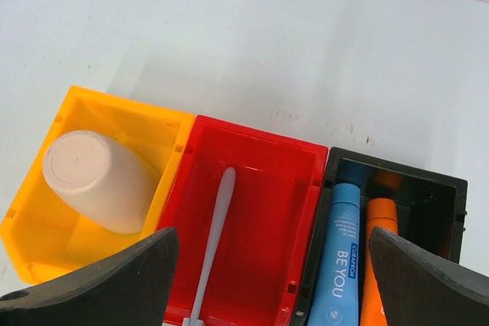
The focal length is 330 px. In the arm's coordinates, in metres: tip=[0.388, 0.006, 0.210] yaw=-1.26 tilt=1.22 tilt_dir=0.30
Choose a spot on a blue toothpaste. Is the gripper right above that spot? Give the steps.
Blue toothpaste: pixel (333, 323)
Going straight down, the gripper lands at: (270, 277)
Error right in the image ≈ 0.053 m
Error up in the image ≈ -0.042 m
Image right, in the arm's axes = (cos(yaw), sin(yaw)) = (cos(-1.26), sin(-1.26)) = (0.306, -0.952)
Image up, in the arm's axes = (-sin(yaw), cos(yaw)) = (0.952, 0.306)
Move = error right * image right + error up * image up = 0.053 * (0.306, -0.952) + (-0.042) * (0.952, 0.306) = (-0.024, -0.063) m
Goal = tip + move = (0.388, 0.006) + (-0.024, -0.063) = (0.364, -0.057) m
Distance to move = sqrt((-0.024)^2 + (-0.063)^2) = 0.067 m
Lined up (within 0.02 m)? 0.067 >= 0.02, so no
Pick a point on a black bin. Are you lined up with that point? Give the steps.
Black bin: pixel (429, 199)
Going straight down, the gripper lands at: (270, 277)
Error right in the image ≈ 0.147 m
Error up in the image ≈ 0.066 m
Image right, in the arm's axes = (cos(yaw), sin(yaw)) = (cos(-1.26), sin(-1.26)) = (0.306, -0.952)
Image up, in the arm's axes = (-sin(yaw), cos(yaw)) = (0.952, 0.306)
Move = error right * image right + error up * image up = 0.147 * (0.306, -0.952) + 0.066 * (0.952, 0.306) = (0.108, -0.120) m
Goal = tip + move = (0.388, 0.006) + (0.108, -0.120) = (0.496, -0.114) m
Distance to move = sqrt(0.108^2 + (-0.120)^2) = 0.161 m
Lined up (within 0.02 m)? 0.161 >= 0.02, so no
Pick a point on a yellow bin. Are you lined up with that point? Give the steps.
Yellow bin: pixel (49, 241)
Going straight down, the gripper lands at: (270, 277)
Error right in the image ≈ -0.208 m
Error up in the image ≈ 0.028 m
Image right, in the arm's axes = (cos(yaw), sin(yaw)) = (cos(-1.26), sin(-1.26)) = (0.306, -0.952)
Image up, in the arm's axes = (-sin(yaw), cos(yaw)) = (0.952, 0.306)
Move = error right * image right + error up * image up = -0.208 * (0.306, -0.952) + 0.028 * (0.952, 0.306) = (-0.037, 0.207) m
Goal = tip + move = (0.388, 0.006) + (-0.037, 0.207) = (0.351, 0.213) m
Distance to move = sqrt((-0.037)^2 + 0.207^2) = 0.210 m
Lined up (within 0.02 m)? 0.210 >= 0.02, so no
